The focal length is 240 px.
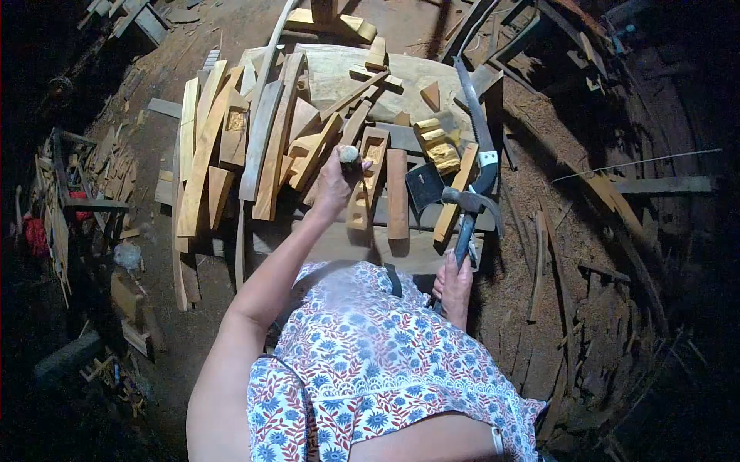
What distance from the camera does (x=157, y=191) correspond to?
0.997 meters

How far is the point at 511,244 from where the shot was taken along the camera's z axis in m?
1.385

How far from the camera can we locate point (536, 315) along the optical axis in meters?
1.279

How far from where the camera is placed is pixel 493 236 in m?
1.381

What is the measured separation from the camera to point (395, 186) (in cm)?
55.9

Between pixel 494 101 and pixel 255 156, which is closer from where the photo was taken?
pixel 255 156

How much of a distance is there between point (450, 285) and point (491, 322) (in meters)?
1.301

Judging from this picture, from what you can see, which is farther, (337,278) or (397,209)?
(397,209)

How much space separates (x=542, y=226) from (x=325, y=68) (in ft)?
5.208

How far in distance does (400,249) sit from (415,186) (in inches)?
6.49

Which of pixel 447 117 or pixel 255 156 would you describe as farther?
pixel 447 117

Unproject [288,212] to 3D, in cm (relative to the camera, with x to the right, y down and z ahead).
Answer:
(-20.1, -4.7, 55.6)

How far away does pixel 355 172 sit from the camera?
0.367 metres

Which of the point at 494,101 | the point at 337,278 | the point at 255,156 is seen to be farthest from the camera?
the point at 494,101

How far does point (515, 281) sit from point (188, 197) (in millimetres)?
1743

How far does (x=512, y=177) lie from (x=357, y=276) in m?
1.419

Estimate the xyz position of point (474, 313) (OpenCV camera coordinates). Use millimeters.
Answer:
(698, 546, 1414)

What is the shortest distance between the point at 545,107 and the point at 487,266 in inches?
57.58

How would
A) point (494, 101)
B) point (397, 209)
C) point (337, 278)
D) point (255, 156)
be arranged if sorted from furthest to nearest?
point (494, 101) → point (397, 209) → point (255, 156) → point (337, 278)

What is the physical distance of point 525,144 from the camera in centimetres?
136.1

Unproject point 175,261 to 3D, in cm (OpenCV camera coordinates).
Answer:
(-56.0, 8.5, 50.9)

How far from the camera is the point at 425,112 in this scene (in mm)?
646

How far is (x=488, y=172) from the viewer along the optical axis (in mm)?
604
